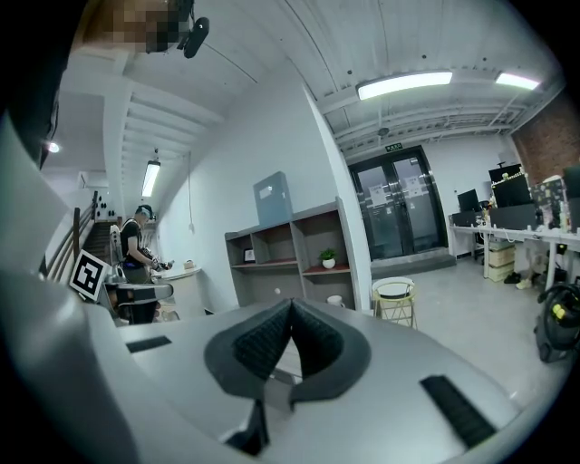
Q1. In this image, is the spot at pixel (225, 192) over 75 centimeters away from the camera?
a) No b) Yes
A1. b) Yes

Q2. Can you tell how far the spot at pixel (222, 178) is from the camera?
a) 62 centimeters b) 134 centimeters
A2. b) 134 centimeters

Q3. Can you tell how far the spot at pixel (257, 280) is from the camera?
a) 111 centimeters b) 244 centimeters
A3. a) 111 centimeters

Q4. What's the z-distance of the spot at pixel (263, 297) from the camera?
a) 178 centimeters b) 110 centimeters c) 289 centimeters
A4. b) 110 centimeters

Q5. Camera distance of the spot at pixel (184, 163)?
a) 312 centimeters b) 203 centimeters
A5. b) 203 centimeters

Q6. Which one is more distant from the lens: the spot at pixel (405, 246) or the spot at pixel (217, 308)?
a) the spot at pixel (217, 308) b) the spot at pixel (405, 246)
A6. b) the spot at pixel (405, 246)

